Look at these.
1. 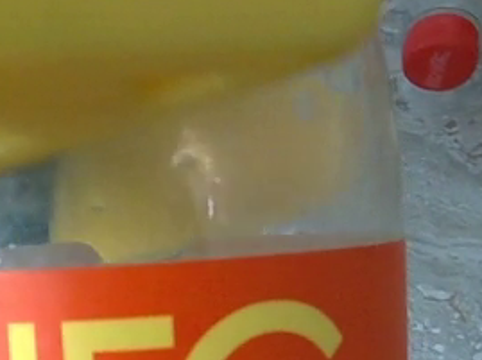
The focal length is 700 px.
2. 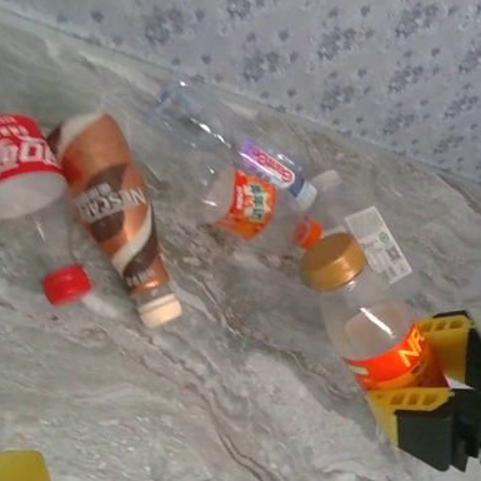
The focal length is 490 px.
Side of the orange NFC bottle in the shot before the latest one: left.
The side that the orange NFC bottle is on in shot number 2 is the right.
